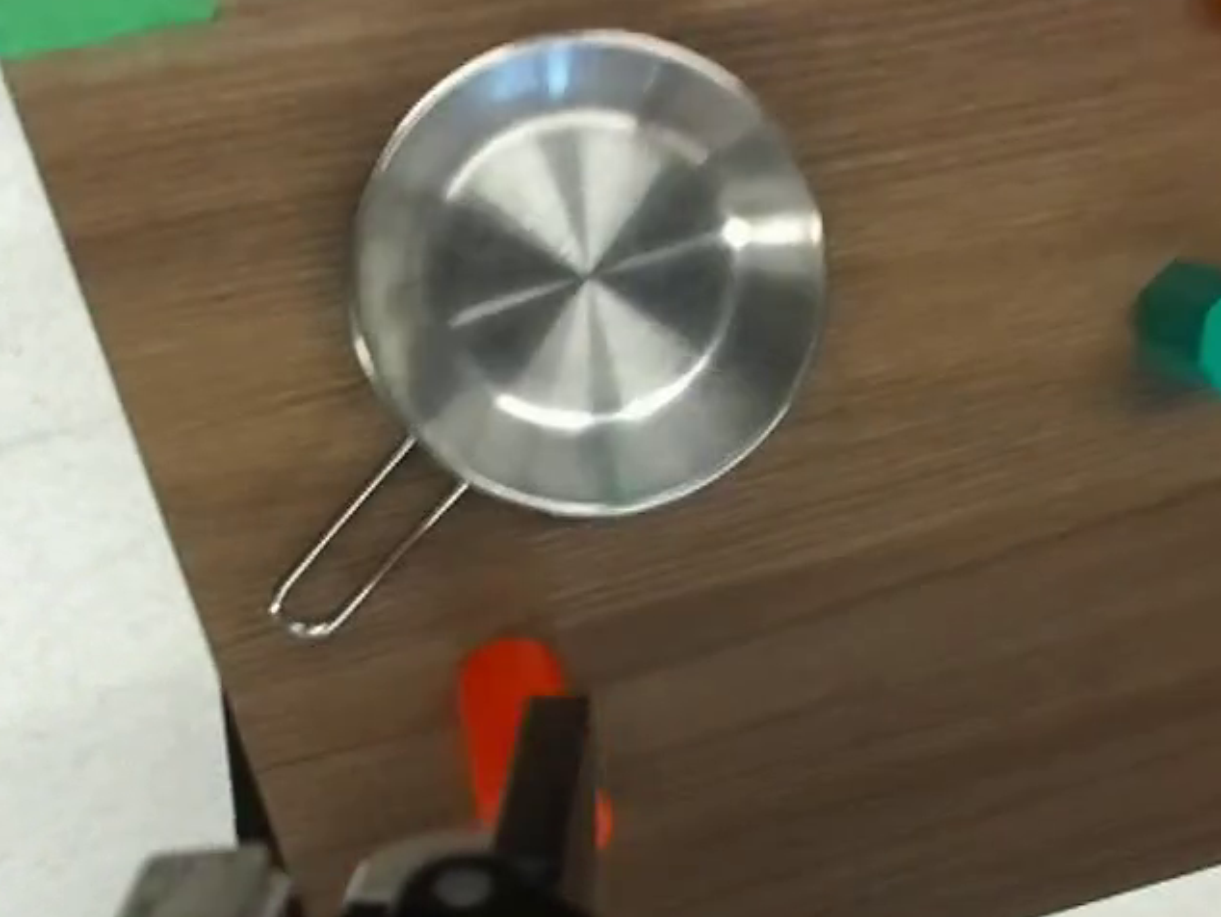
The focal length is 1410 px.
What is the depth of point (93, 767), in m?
1.16
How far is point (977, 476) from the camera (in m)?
0.47
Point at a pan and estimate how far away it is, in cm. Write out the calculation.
Location: (588, 224)
Edge pixels: (350, 309), (788, 407)
Size in pixels = √((788 − 350)² + (407 − 309)²) = 449 px
Actual size ≈ 12.9 cm
Depth = focal length × actual size ÷ size in pixels = 1410 × 12.9 ÷ 449 = 40.5 cm
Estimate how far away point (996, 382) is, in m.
0.46
